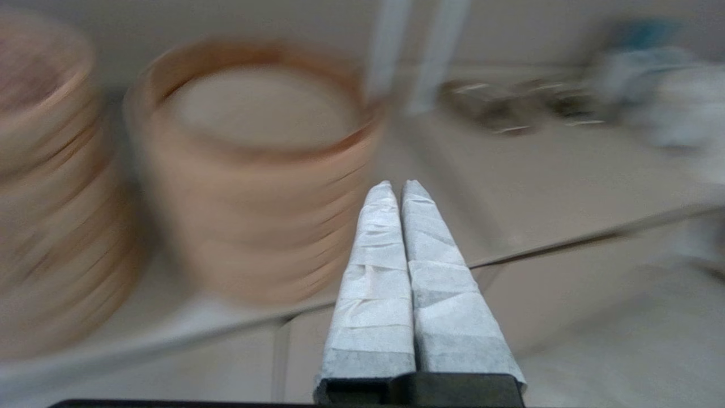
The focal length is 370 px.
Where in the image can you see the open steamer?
[255,170]

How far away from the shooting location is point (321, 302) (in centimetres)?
49.6

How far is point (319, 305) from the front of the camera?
498 millimetres
